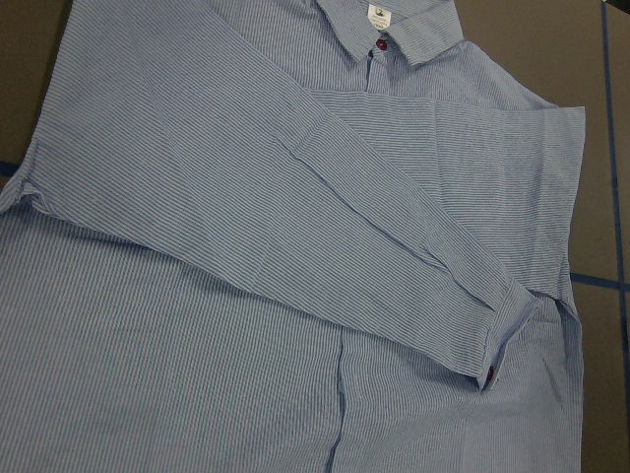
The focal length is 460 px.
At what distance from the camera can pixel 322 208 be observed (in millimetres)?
395

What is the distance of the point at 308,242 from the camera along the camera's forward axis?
1.255 feet

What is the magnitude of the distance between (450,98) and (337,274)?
238mm

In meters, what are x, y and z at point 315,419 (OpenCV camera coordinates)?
(0.000, 0.141, 0.358)

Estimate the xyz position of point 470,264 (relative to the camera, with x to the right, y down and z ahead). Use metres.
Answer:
(0.150, 0.025, 0.445)

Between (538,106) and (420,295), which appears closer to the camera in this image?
(420,295)

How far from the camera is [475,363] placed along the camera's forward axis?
0.417m

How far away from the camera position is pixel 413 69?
18.48 inches

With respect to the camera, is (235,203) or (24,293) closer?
(24,293)

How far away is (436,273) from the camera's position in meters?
0.429

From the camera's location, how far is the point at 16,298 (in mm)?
296

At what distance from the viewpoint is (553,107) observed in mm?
539

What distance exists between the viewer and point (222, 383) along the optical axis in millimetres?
338

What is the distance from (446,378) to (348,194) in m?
0.189

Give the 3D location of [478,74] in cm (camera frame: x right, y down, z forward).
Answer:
(17.9, -18.1, 50.2)

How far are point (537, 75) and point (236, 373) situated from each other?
0.488 metres

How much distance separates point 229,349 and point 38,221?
0.521 ft

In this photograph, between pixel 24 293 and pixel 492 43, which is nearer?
pixel 24 293

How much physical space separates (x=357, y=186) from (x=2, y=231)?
0.272 m

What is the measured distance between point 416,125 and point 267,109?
0.506 ft

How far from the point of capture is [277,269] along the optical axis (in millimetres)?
369

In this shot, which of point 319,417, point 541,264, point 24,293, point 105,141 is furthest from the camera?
point 541,264

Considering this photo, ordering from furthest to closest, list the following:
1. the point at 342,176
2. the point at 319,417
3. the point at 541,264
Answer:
1. the point at 541,264
2. the point at 342,176
3. the point at 319,417
